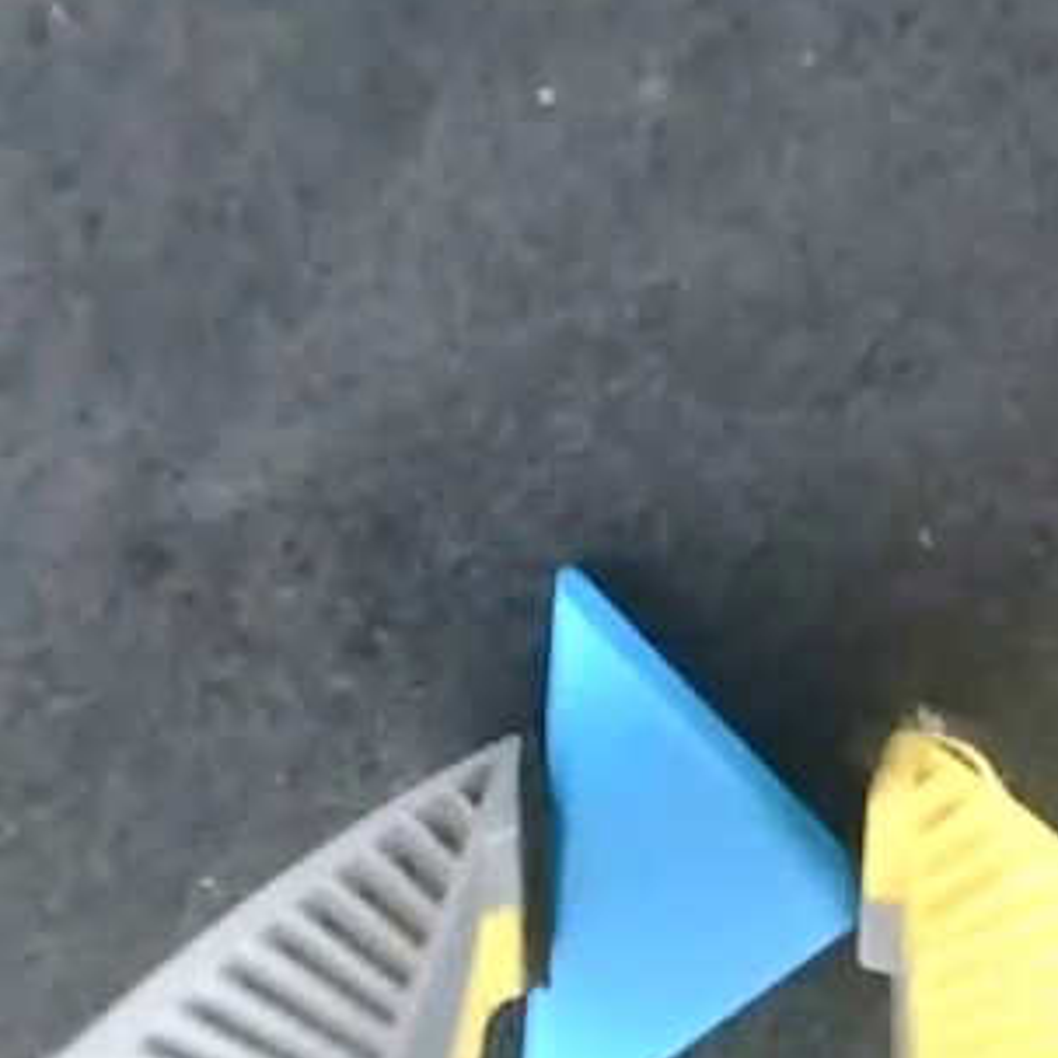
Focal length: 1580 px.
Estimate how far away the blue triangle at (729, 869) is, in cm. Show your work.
Physical size ≈ 2.1 cm
Edge pixels: (550, 858), (853, 878)
Apparent size = √((853 − 550)² + (878 − 858)²) = 304 px
Depth = focal length × physical size ÷ apparent size = 1580 × 2.1 ÷ 304 = 10.9 cm
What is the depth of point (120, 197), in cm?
9.8
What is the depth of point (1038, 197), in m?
0.101
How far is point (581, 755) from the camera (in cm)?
10.8
